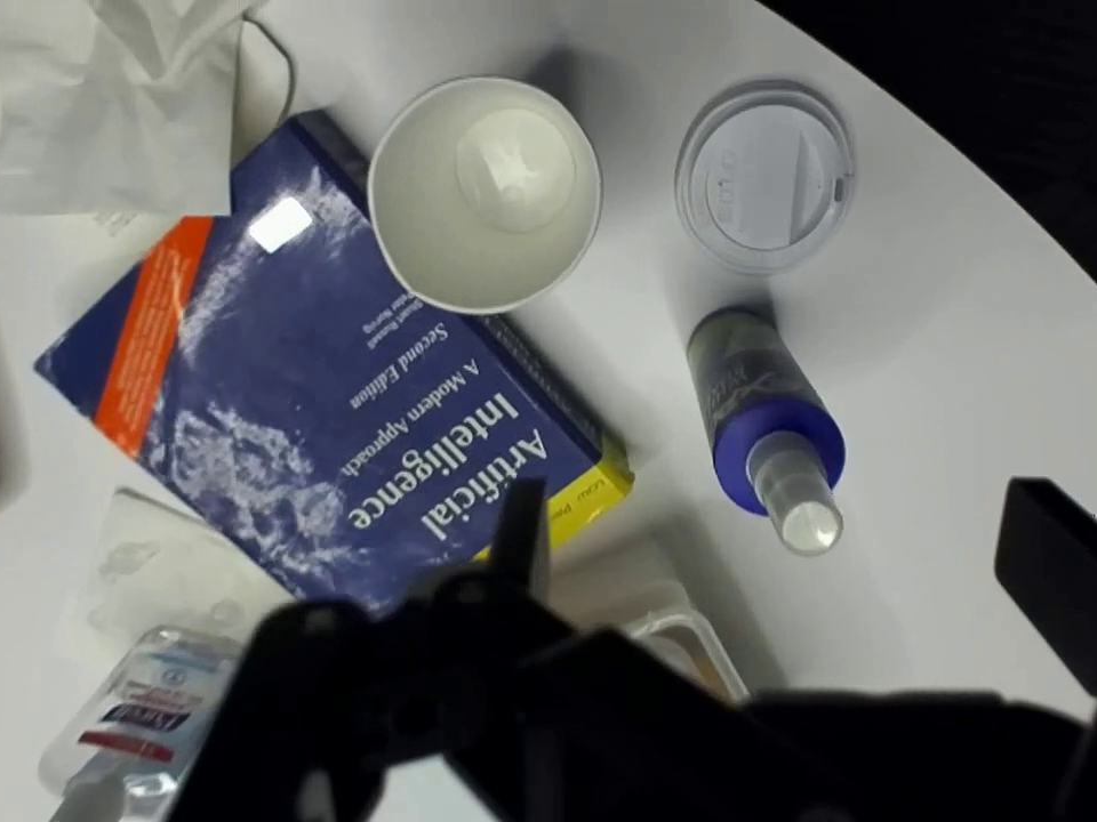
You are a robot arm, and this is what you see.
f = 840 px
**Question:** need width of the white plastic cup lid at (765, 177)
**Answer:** About 8.4cm

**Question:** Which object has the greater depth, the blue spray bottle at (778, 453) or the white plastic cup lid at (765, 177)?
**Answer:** The white plastic cup lid

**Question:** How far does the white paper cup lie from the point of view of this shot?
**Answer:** About 40.1cm

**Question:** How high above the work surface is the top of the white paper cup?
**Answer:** About 10.6cm

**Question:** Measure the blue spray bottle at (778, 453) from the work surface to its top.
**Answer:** About 19.5cm

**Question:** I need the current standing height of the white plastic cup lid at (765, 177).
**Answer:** About 2.3cm

